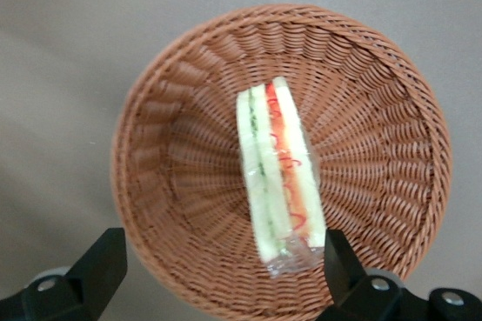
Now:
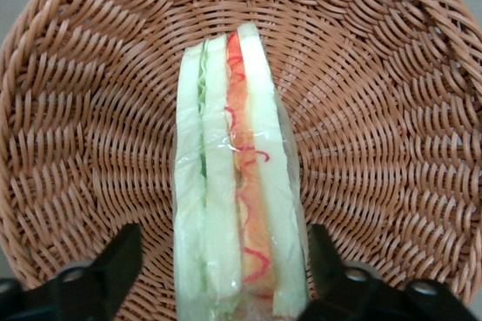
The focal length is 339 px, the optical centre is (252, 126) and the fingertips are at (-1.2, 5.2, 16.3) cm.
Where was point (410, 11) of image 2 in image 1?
[381, 68]
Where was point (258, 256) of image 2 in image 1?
[299, 216]
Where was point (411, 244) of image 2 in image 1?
[392, 216]
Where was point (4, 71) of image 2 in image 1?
[128, 114]
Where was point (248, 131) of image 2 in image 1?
[287, 148]
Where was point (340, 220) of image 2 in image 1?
[343, 202]
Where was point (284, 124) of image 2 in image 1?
[307, 143]
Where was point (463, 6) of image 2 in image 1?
[414, 67]
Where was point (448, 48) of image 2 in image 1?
[405, 91]
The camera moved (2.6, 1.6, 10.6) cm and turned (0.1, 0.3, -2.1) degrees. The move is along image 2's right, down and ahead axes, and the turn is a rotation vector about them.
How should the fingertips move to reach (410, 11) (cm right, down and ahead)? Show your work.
In image 1: (381, 68)
Lens distortion: small
Corrected for the turn = (381, 68) rotated by (-0.1, -0.3, 2.1) degrees = (381, 73)
Disparity in y = 73 - 11 = 62 px
Pixels from centre = 73 - 126 = -53 px
Depth = (focal length × move down - pixels from centre × move ahead) / disparity = (339 × 1.6 - (-53) × 10.6) / 62 = (542.4 - (-561.8)) / 62 = 1104.2 / 62 = 17.8 cm
Right of the camera = (x - centre x) × depth / focal length = (410 - 252) × 17.8 / 339 = 8.3 cm
Down from the camera = (y - centre y) × depth / focal length = (11 - 126) × 17.8 / 339 = -6.0 cm
From the fingertips = (right, down, depth) - fingertips = (8.3, -6.0, 17.8) - (-1.2, 5.2, 16.3) = (9.5, -11.2, 1.5) cm
Between the fingers? no
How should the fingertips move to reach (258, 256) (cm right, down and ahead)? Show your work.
In image 1: (299, 216)
Lens distortion: small
Corrected for the turn = (299, 216) rotated by (-0.1, -0.3, 2.1) degrees = (294, 218)
Disparity in y = 218 - 256 = -38 px
Pixels from centre = 218 - 126 = 92 px
Depth = (focal length × move down - pixels from centre × move ahead) / disparity = (339 × 1.6 - 92 × 10.6) / (-38) = (542.4 - 975.2) / (-38) = -432.8 / (-38) = 11.4 cm
Right of the camera = (x - centre x) × depth / focal length = (258 - 252) × 11.4 / 339 = 0.2 cm
Down from the camera = (y - centre y) × depth / focal length = (256 - 126) × 11.4 / 339 = 4.4 cm
From the fingertips = (right, down, depth) - fingertips = (0.2, 4.4, 11.4) - (-1.2, 5.2, 16.3) = (1.4, -0.8, -4.9) cm
Between the fingers? maybe
